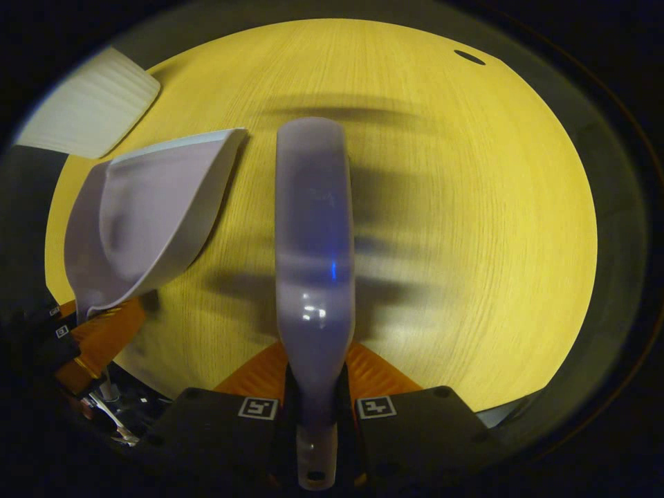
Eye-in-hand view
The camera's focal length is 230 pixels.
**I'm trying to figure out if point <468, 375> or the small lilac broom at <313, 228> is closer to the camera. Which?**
The small lilac broom at <313, 228>

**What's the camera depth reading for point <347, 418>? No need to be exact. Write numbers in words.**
Six centimetres

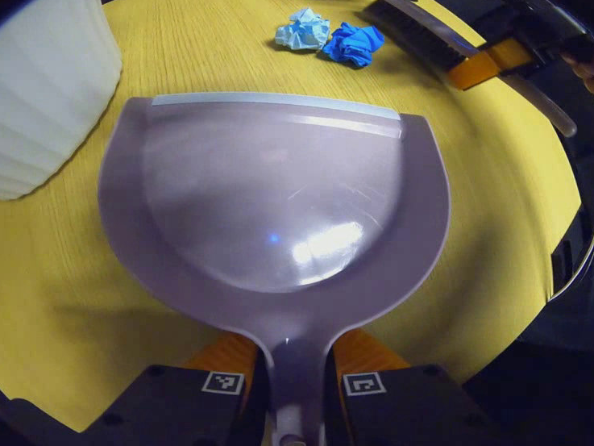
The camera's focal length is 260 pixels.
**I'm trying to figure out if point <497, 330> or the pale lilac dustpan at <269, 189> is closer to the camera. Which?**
The pale lilac dustpan at <269, 189>

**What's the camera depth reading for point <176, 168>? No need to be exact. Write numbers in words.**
Fifteen centimetres

